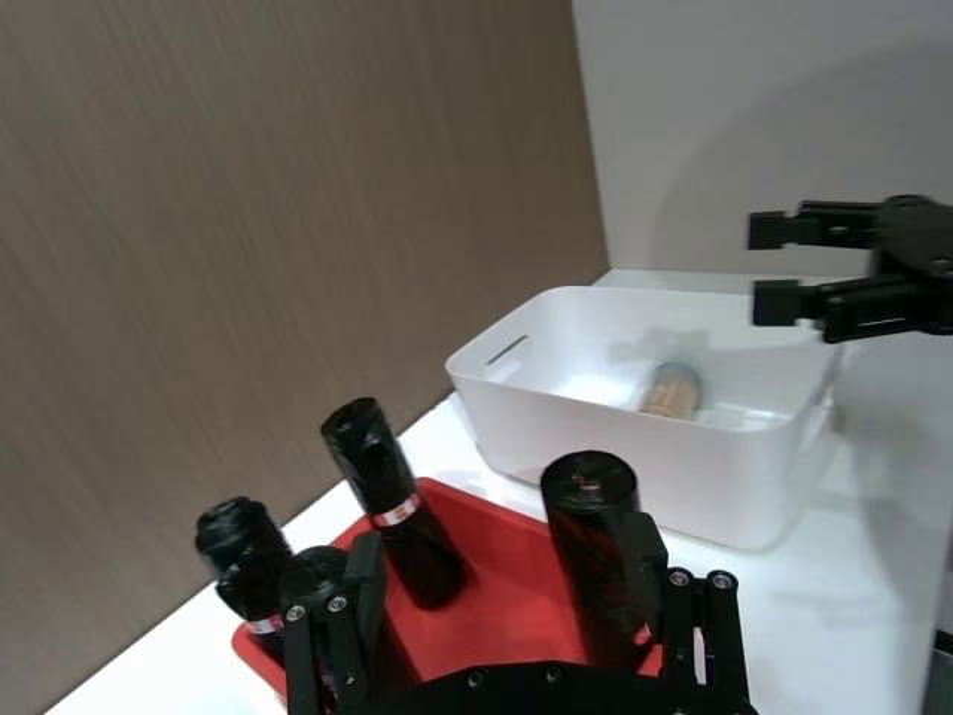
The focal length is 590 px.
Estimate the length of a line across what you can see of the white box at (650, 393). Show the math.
True size ≈ 32.1 cm
Opposite edges: (477, 337), (826, 451)
Size in the image = √((826 − 477)² + (451 − 337)²) = 367 px
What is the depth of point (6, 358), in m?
0.393
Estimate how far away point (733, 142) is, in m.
0.767
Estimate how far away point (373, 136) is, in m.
0.593
